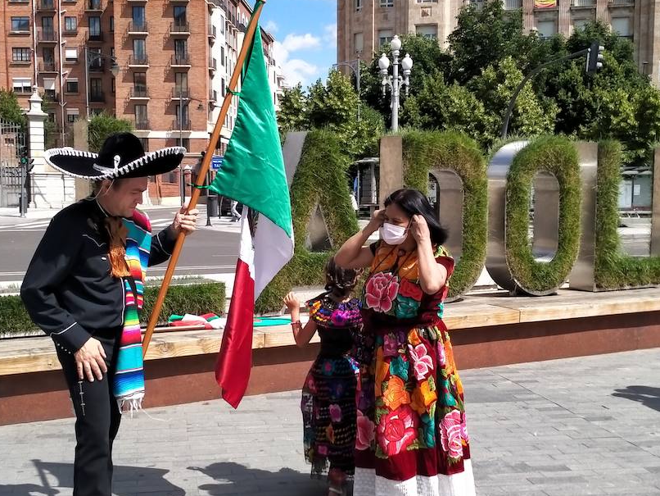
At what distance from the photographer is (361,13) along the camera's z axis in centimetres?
6261

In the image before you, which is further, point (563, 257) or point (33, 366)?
point (563, 257)

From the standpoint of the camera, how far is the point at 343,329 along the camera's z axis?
5061mm

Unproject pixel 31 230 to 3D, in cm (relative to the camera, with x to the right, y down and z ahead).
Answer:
(-892, -51, 2790)

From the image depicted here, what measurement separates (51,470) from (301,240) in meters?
3.49

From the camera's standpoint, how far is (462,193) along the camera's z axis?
9.19 meters

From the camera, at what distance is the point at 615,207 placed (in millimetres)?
10152

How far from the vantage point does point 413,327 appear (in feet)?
14.9

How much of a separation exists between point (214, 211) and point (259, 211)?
36.8 meters

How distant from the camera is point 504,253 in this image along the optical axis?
380 inches

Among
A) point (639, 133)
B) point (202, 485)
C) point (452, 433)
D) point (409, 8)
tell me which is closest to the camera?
point (452, 433)

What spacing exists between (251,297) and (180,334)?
2460 millimetres

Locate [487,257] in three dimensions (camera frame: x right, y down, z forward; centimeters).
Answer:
(165, 10, 981)

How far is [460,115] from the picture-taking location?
43890 millimetres

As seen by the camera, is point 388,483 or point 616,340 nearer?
point 388,483

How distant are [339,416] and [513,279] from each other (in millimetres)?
5031

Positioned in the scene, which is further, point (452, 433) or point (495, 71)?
point (495, 71)

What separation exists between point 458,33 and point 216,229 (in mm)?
24014

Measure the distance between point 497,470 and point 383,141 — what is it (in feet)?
12.8

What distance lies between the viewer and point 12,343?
7153mm

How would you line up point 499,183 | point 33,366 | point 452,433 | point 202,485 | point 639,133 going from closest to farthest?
point 452,433 < point 202,485 < point 33,366 < point 499,183 < point 639,133

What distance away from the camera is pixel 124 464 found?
5.85m

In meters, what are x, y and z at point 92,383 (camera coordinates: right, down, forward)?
(-1.05, 0.60, 4.12)
